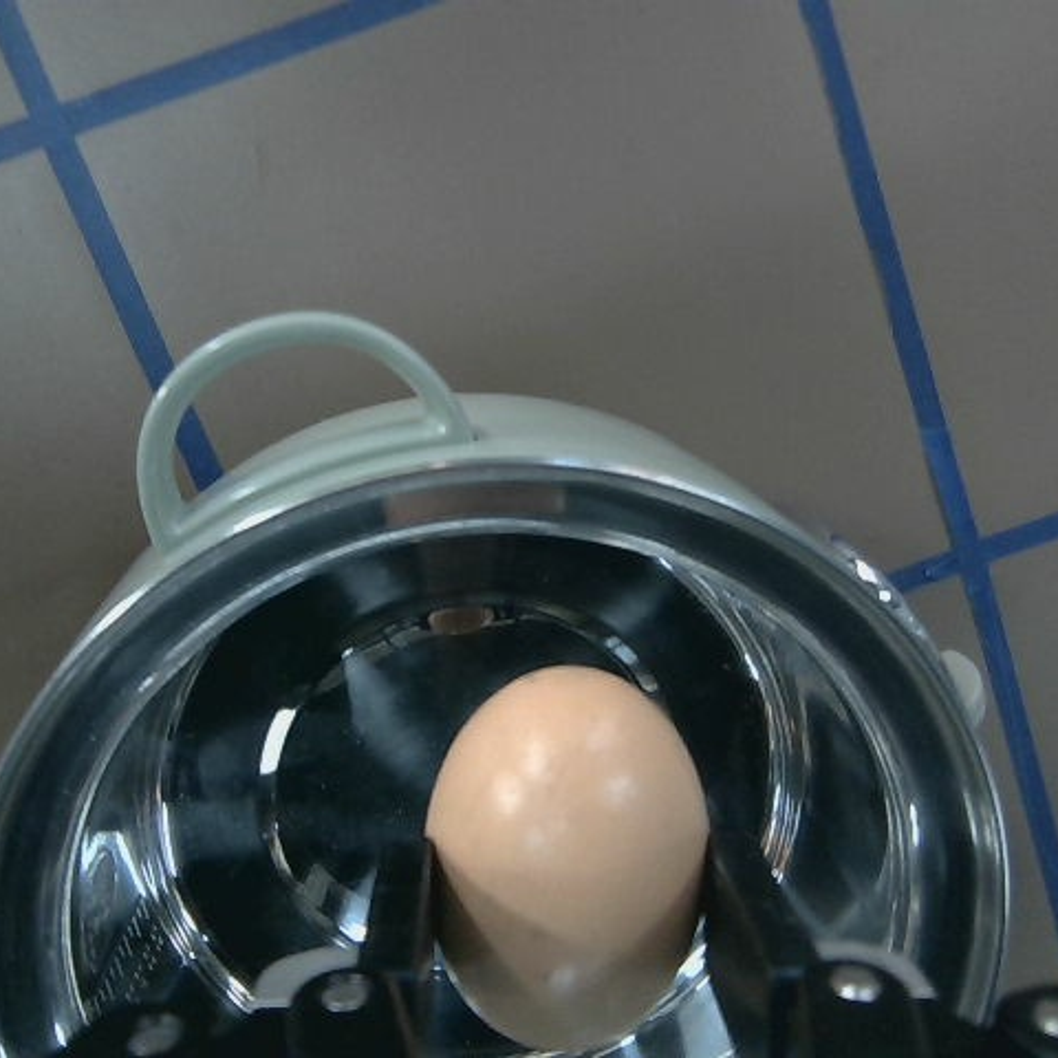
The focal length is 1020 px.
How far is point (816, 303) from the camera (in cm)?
34.4
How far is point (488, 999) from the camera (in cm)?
14.9
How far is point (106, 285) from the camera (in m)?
0.322
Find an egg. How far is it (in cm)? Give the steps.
Pixel: (565, 814)
Opposite edges: (437, 857), (704, 857)
Apparent size = 704 - 437 = 267 px
True size: about 4.0 cm
Depth = focal length * true size / apparent size = 1020 * 4.0 / 267 = 15.3 cm
